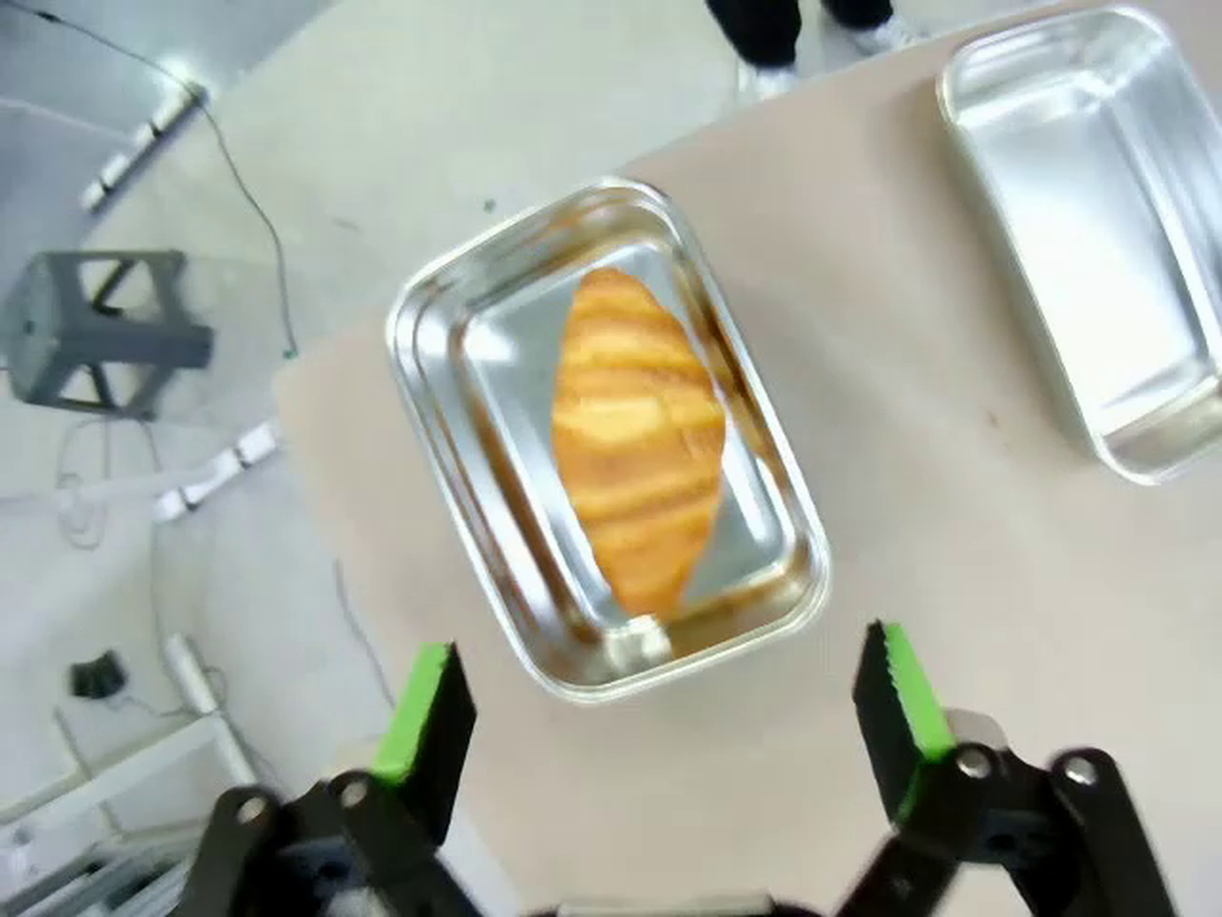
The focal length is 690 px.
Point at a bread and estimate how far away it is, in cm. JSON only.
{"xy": [634, 453], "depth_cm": 25.9}
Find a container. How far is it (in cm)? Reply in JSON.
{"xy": [445, 312], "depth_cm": 28.4}
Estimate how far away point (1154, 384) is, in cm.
24.6
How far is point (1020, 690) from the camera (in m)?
0.277
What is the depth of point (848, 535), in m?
0.289
